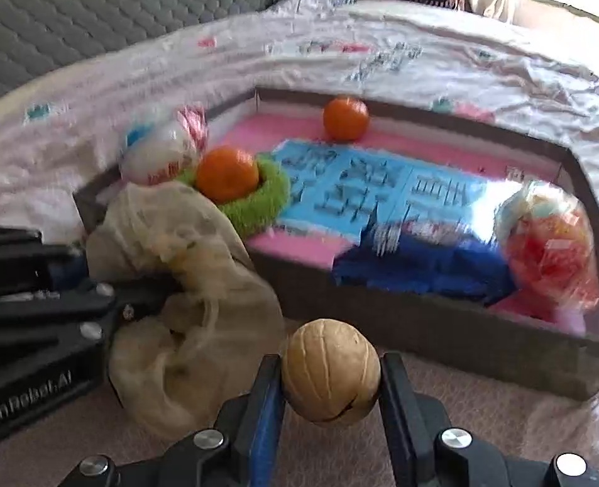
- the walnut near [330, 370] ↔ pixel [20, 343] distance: 8.7 cm
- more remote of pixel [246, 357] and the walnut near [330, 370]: pixel [246, 357]
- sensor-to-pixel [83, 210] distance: 20.5 cm
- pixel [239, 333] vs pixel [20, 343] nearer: pixel [20, 343]
